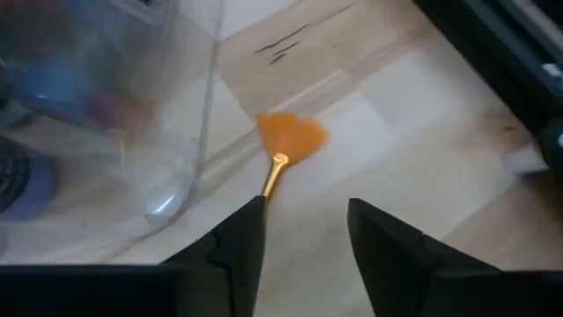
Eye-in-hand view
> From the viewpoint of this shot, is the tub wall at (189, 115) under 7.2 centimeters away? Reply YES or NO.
NO
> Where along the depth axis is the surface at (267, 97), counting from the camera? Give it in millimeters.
135 millimeters.
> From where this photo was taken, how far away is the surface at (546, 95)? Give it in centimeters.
It's about 12.2 centimeters away.
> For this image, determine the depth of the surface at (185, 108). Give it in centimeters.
Roughly 13.1 centimeters from the viewpoint.
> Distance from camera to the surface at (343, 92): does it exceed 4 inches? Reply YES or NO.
YES
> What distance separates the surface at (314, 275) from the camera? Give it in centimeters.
Its depth is about 11.7 centimeters.
